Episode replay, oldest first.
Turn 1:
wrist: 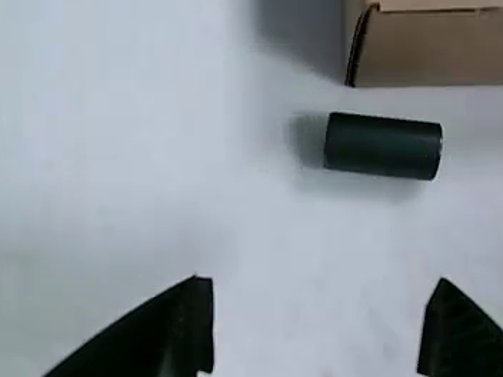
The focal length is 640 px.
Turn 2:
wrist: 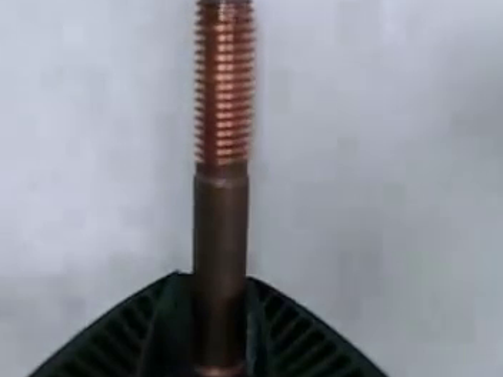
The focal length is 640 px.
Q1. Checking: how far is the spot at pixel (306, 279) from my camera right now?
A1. It's about 151 mm away.

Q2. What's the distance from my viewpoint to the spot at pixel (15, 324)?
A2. 152 mm from the camera.

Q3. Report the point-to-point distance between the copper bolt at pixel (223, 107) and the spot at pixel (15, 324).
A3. Around 78 mm.

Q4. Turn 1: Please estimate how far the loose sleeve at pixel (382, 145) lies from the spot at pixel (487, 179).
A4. roughly 38 mm

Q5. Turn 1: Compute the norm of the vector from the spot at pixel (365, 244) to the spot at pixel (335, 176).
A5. Just about 24 mm.

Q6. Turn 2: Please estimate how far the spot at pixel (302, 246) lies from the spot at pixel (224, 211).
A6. That's roughly 32 mm.

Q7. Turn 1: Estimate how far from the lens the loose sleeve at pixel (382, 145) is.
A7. The camera is 198 mm from the loose sleeve at pixel (382, 145).

